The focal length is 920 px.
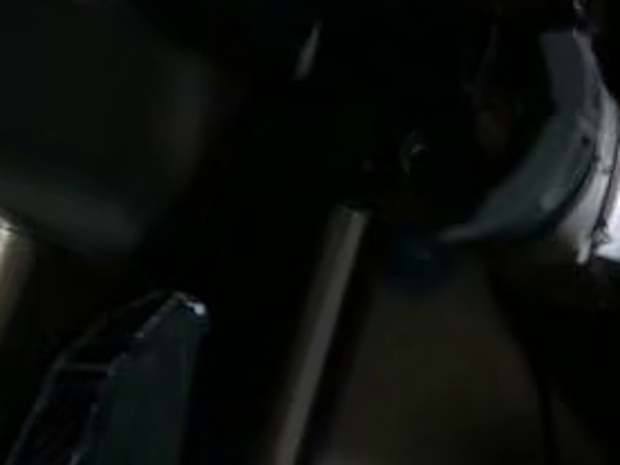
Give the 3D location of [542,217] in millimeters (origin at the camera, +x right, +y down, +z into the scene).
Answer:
(60, -4, 231)

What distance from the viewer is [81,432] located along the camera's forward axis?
78 millimetres

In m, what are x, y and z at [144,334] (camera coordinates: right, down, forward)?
(-0.017, 0.010, 0.094)

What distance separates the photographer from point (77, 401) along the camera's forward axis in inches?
3.16

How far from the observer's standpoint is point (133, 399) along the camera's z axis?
0.281 ft

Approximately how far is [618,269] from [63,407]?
7.67 inches

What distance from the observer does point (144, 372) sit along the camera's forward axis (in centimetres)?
9.0

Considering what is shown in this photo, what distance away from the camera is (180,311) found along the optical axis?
103 millimetres

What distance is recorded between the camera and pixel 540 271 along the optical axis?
9.66 inches

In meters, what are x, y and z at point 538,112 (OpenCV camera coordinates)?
(0.058, -0.030, 0.224)

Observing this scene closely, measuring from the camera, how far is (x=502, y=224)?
0.762ft

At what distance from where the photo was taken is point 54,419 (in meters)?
0.078

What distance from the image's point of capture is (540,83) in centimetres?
22.3

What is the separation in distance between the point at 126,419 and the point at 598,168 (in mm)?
176
